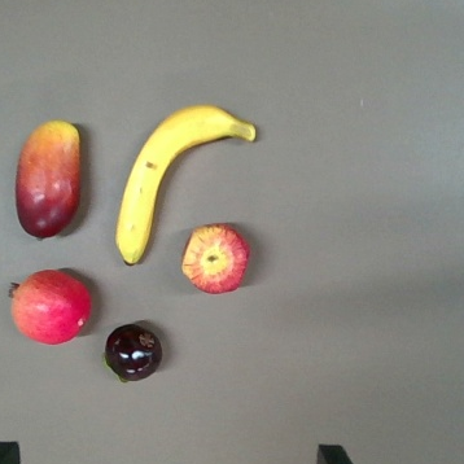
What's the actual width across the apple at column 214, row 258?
A gripper closing on the apple at column 214, row 258 needs an opening of about 2.4 inches.

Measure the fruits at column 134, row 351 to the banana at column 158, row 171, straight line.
The actual distance between the fruits at column 134, row 351 and the banana at column 158, row 171 is close to 7.3 inches.

